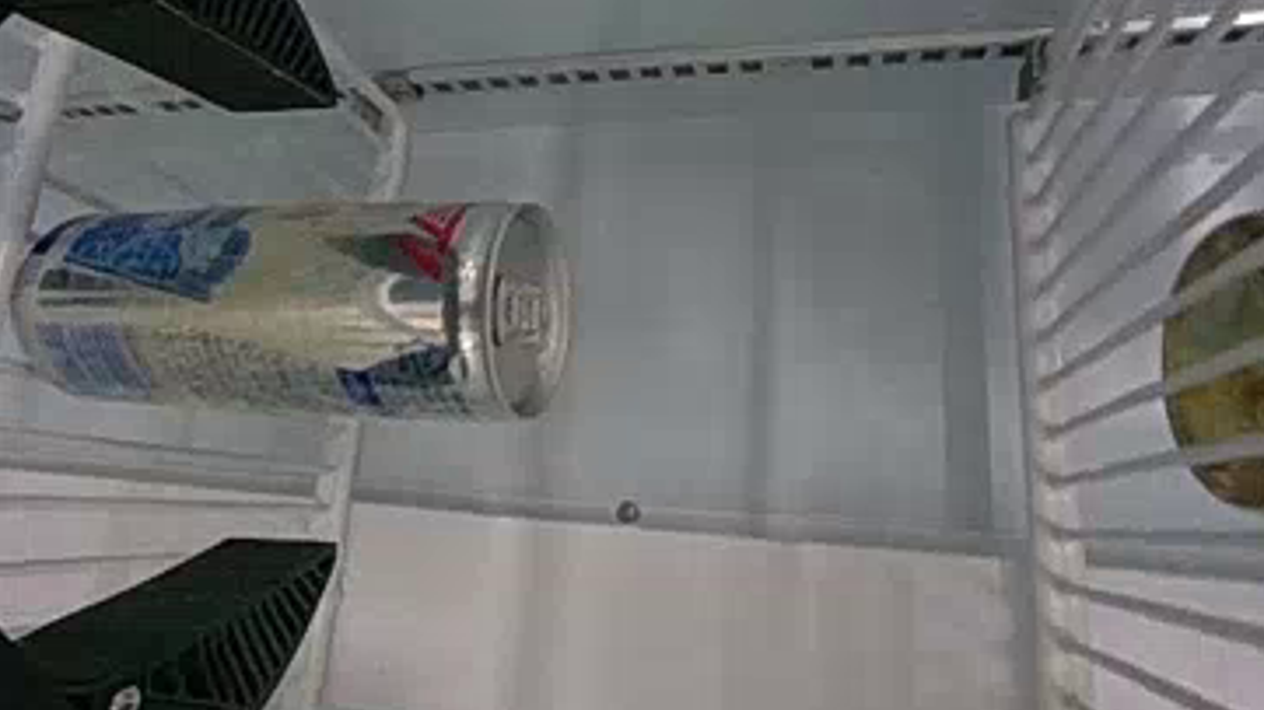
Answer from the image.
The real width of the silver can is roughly 48 millimetres.
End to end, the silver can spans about 141 millimetres.
